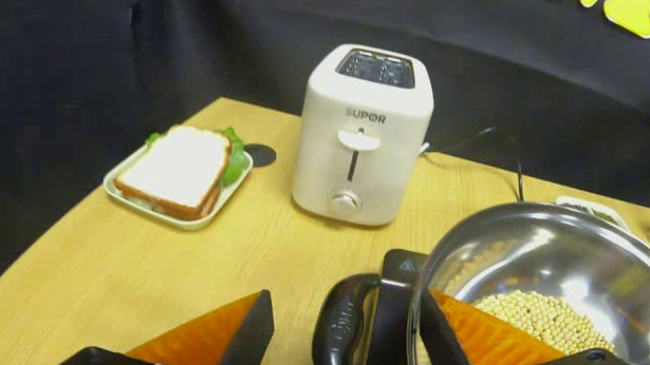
the pot @ 562,277 ↔ the beans @ 542,315 distance: 45 mm
true distance the spot at pixel 252,26 to the spot at pixel 515,309: 617 mm
farther item, the pot @ 562,277 vs the spot at pixel 466,335: the pot @ 562,277
est. distance the spot at pixel 105,53 to the spot at pixel 318,98: 515 mm
